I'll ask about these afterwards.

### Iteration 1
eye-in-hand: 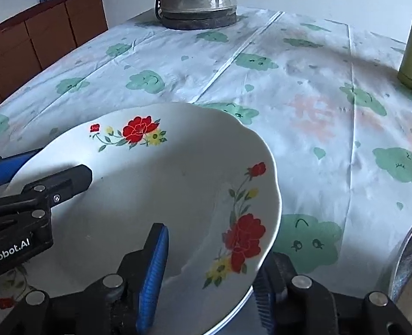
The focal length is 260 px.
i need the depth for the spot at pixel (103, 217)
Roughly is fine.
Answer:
17 cm
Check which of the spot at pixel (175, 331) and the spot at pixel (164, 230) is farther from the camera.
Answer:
The spot at pixel (164, 230)
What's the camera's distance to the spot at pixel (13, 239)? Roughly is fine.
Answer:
9 cm
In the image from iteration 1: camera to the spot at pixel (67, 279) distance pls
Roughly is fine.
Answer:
13 cm

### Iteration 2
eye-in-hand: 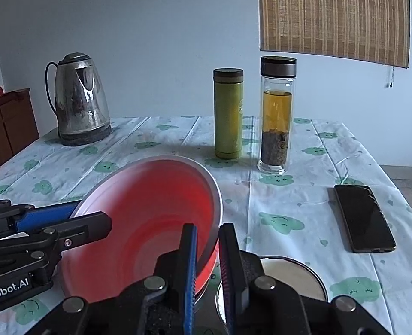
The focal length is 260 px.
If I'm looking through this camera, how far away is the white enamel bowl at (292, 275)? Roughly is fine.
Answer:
25 cm
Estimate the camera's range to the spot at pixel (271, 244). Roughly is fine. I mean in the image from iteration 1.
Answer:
10 cm

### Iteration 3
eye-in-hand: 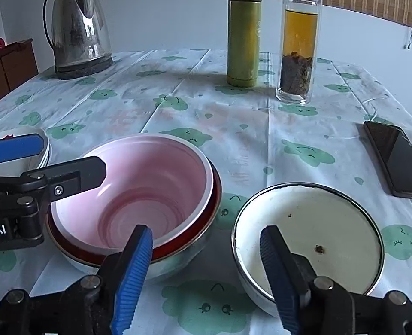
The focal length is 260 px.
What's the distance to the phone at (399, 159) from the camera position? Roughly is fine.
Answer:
28 cm
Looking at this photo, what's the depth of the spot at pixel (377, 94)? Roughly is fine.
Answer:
47 cm

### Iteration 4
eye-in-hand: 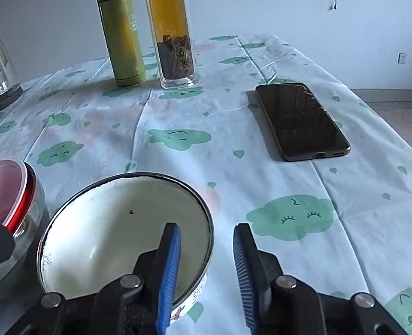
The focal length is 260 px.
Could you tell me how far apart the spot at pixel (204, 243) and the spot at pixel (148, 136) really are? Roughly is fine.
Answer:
18 cm
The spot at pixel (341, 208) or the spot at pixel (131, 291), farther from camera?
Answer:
The spot at pixel (341, 208)
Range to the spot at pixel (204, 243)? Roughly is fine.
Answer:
13 cm
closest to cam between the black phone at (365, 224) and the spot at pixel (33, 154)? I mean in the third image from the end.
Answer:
The black phone at (365, 224)
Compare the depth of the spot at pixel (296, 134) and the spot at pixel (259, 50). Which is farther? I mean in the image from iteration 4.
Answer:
The spot at pixel (259, 50)
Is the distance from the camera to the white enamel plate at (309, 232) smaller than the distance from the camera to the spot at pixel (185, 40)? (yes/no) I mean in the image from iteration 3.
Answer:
Yes
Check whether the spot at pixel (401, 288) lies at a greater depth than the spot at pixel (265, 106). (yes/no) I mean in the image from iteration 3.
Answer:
No
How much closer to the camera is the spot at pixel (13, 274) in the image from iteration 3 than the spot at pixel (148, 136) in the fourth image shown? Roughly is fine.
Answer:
11 cm
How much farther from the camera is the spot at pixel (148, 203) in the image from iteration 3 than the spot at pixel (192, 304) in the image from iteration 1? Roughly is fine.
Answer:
13 cm
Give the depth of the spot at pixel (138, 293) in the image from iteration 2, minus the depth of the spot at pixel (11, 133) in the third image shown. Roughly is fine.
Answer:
-22 cm
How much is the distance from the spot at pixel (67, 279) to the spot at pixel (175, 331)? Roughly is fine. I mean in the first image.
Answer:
8 cm
